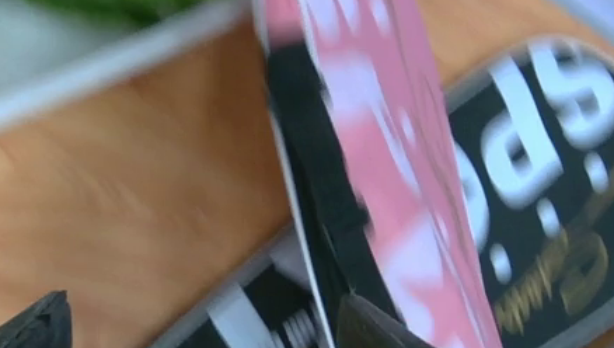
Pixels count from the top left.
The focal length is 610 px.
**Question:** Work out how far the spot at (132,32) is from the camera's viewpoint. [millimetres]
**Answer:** 366 mm.

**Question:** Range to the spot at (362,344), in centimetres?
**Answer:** 12.5 cm.

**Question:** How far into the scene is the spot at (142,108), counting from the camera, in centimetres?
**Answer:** 38.3 cm.

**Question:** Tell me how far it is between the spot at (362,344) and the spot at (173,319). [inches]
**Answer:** 10.6 in.

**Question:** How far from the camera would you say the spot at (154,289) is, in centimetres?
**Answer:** 36.8 cm.

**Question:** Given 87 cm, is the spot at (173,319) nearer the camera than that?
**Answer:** Yes.

